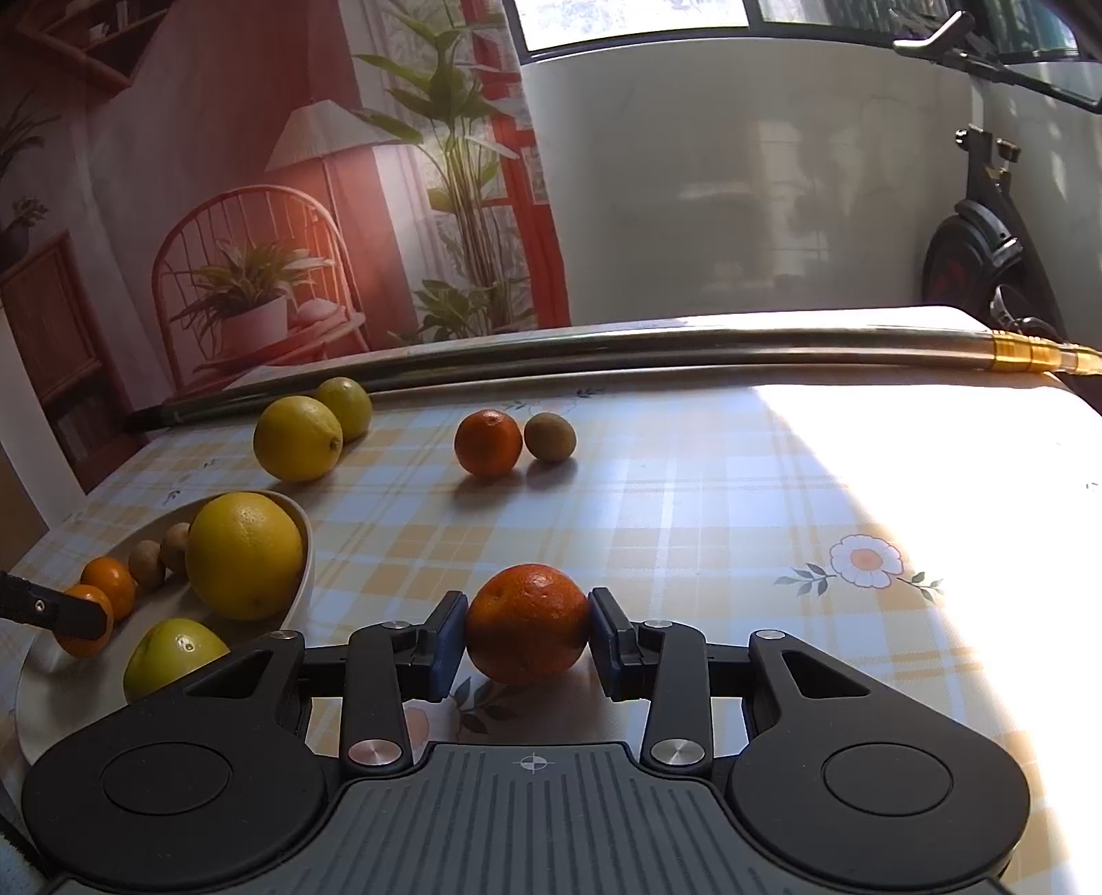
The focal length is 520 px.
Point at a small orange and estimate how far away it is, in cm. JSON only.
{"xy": [529, 617], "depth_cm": 12.5}
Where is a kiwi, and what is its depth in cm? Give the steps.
Position in the image: (549, 436)
Edge pixels: (523, 437), (576, 437)
Span in the image = 576 − 523 = 53 px
True span ≈ 2.7 cm
Depth = focal length × true span / span in the image = 520 × 2.7 / 53 = 26.5 cm
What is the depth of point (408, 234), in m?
0.977
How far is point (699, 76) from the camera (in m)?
0.953
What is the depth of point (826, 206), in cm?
105.0
